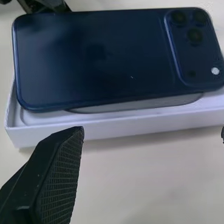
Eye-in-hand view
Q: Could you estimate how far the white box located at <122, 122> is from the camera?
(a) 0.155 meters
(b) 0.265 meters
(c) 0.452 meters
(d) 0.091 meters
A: a
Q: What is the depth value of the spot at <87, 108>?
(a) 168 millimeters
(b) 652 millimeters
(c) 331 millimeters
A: a
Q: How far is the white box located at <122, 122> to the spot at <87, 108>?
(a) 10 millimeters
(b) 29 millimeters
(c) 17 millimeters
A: b
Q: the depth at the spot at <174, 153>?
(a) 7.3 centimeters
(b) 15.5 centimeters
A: b
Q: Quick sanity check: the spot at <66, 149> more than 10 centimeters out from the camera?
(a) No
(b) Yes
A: a
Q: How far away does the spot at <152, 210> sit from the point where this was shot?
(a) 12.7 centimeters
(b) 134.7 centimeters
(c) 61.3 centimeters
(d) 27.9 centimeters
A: a
